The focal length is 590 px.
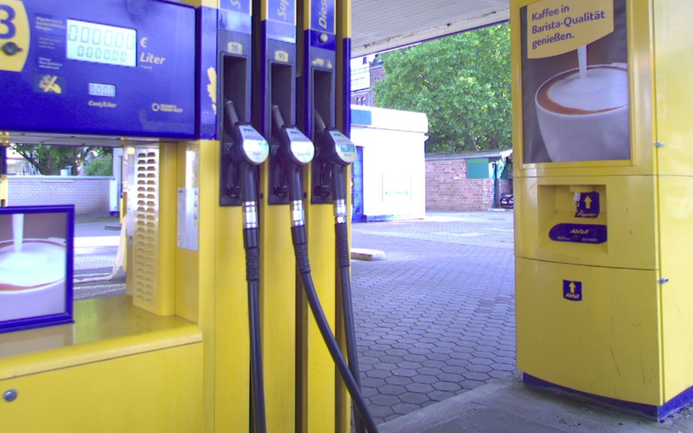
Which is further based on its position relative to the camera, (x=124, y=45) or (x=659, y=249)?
(x=659, y=249)

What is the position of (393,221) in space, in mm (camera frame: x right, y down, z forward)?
(1868, 170, 23911)

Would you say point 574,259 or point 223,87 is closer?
point 223,87

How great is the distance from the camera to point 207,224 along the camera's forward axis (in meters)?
20.5

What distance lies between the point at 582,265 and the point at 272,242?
5761 millimetres

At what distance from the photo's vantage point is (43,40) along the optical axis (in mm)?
1313

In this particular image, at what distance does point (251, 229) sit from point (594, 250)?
10.6m

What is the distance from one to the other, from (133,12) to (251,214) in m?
18.6

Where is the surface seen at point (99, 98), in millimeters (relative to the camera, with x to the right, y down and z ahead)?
(-525, -240, 1199)

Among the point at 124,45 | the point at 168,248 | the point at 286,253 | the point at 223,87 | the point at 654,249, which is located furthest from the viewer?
the point at 654,249

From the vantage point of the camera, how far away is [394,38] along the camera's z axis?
13423mm

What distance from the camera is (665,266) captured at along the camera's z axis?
1174 centimetres

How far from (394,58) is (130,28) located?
136 feet

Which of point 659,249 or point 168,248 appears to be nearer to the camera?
point 168,248

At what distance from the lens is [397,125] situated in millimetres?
24543

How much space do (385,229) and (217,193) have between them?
6323 mm

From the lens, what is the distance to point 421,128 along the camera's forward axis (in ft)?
83.8

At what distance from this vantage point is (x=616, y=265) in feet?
37.2

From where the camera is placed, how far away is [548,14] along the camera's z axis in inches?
142

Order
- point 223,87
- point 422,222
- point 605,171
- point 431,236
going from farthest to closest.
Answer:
point 422,222, point 431,236, point 605,171, point 223,87

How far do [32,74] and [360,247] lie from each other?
12895mm

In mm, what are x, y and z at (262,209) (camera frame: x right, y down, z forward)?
(-2927, -253, 20134)

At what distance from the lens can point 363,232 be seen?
1854cm
